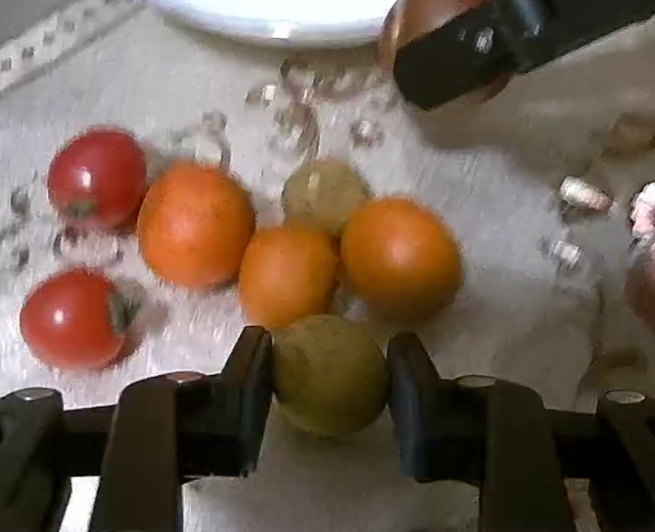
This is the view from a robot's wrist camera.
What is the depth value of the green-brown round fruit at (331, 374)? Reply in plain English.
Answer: The green-brown round fruit at (331, 374) sits about 0.140 m away.
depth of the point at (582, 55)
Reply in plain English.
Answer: Somewhere near 0.248 m.
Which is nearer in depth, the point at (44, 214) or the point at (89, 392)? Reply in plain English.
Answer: The closer one is the point at (89, 392).
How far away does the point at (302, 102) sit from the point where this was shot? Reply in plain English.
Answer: The camera is 0.236 m from the point at (302, 102).
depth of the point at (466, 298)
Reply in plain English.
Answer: Approximately 0.196 m.
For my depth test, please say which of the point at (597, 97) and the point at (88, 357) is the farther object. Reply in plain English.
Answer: I'd go with the point at (597, 97).
